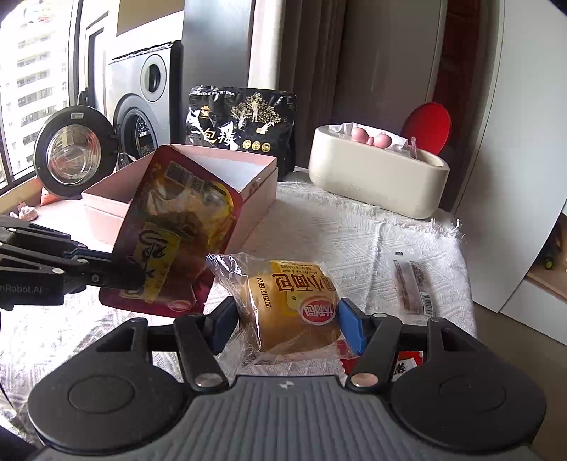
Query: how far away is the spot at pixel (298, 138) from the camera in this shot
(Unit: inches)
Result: 25.5 inches.
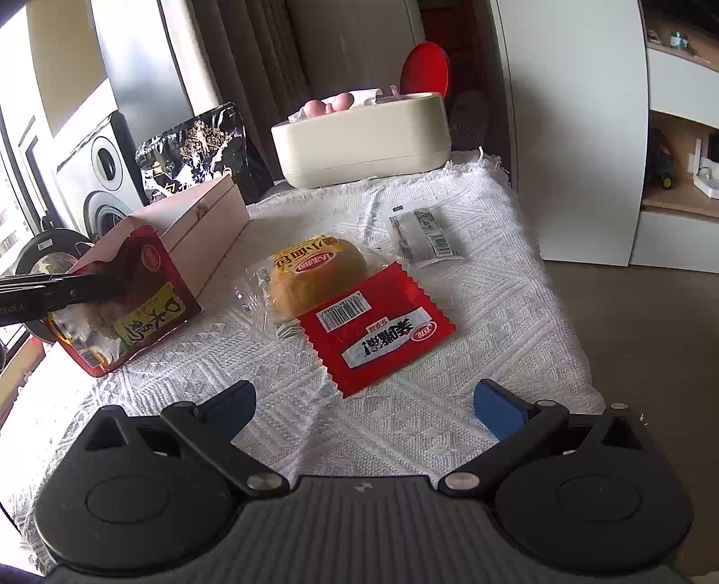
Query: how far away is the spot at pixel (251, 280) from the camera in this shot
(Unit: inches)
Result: 11.2 inches.
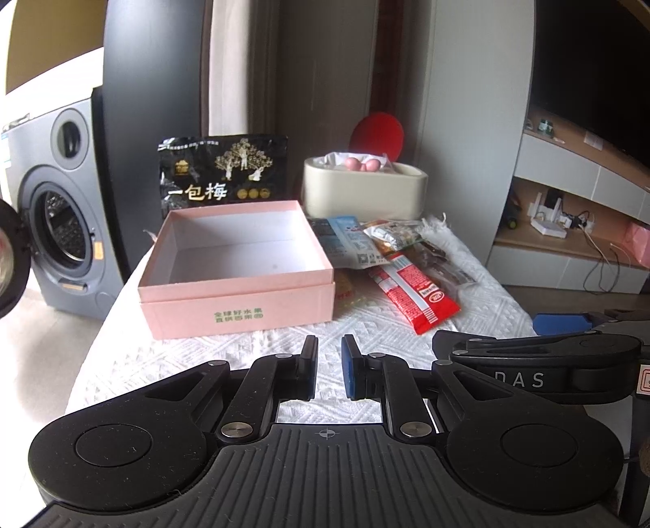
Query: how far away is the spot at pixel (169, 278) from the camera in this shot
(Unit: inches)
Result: 14.7 inches.
